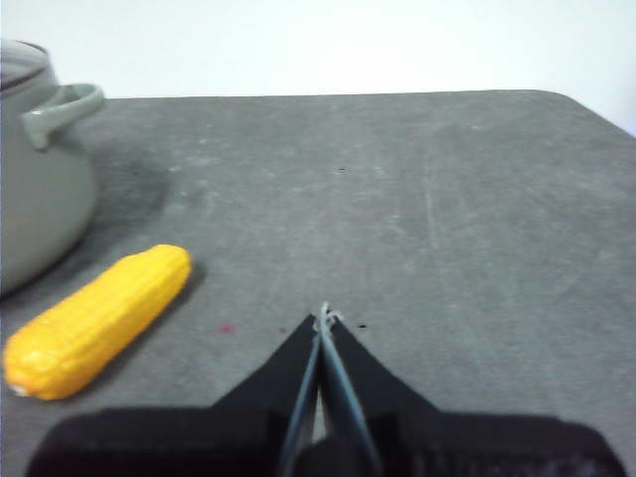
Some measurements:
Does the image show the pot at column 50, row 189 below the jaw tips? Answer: No.
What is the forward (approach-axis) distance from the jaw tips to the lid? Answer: 26.8 cm.
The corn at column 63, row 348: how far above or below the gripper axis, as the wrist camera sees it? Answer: Down by 6.8 cm.
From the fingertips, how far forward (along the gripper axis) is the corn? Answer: 8.4 cm.
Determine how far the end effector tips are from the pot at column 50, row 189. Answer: 26.9 cm.
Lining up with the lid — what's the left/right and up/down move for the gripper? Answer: Left by 23.0 cm and up by 7.7 cm.
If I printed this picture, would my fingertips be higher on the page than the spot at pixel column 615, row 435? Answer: Yes.
